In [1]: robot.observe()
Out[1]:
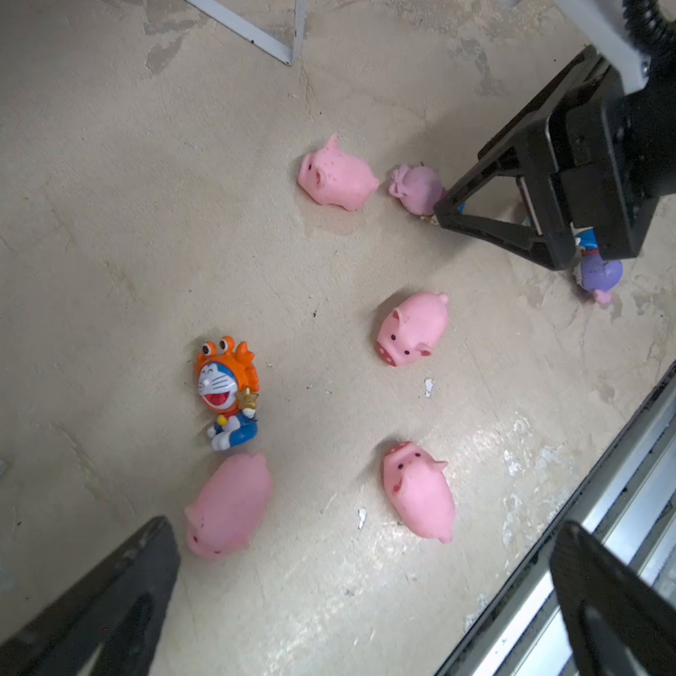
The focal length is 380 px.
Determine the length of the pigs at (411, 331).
0.047 m
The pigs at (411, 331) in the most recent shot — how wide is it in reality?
0.032 m
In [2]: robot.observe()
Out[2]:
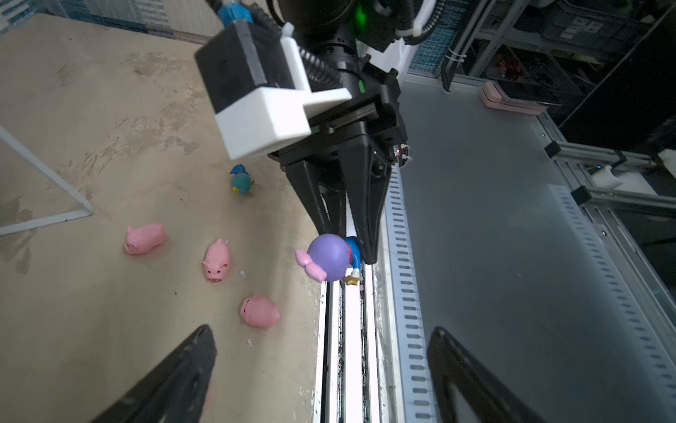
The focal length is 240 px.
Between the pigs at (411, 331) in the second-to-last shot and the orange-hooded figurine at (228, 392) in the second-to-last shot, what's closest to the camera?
The orange-hooded figurine
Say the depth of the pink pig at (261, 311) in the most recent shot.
0.282 m
